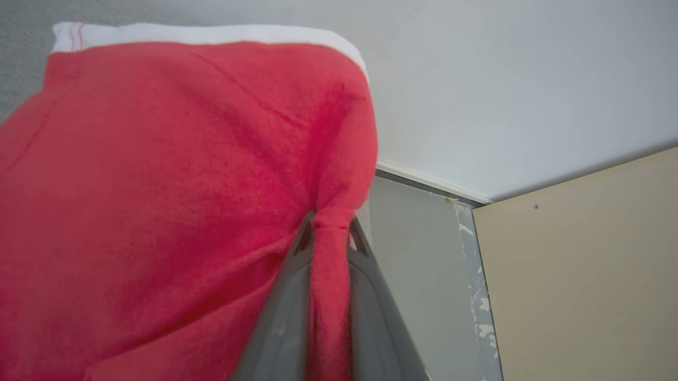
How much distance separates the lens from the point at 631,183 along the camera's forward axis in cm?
46.6

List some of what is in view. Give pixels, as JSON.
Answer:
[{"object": "garment", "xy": [175, 201]}, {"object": "beige panel", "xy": [582, 275]}]
